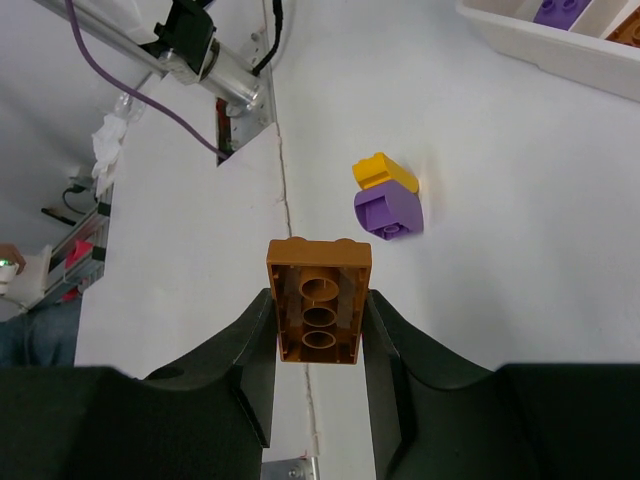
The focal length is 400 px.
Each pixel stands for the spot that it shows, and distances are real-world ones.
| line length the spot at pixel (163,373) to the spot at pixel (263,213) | 42.9 cm |
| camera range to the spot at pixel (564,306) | 26.5 cm |
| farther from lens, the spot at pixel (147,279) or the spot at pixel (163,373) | the spot at pixel (147,279) |
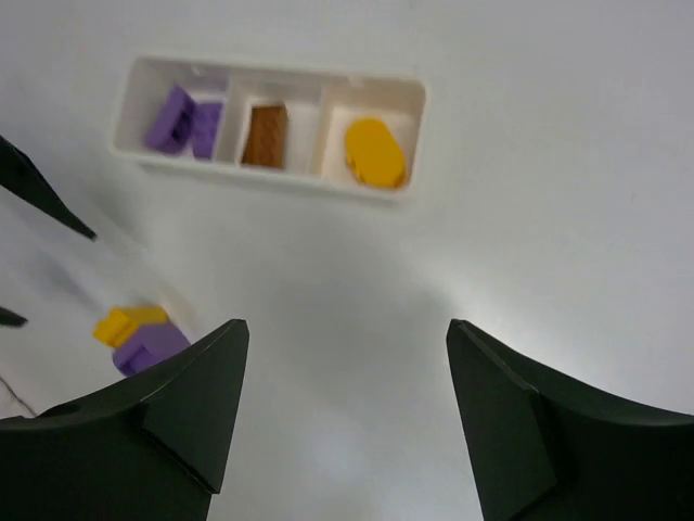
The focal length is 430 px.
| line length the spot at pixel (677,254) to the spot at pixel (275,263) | 34.0 cm |
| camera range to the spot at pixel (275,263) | 39.4 cm |
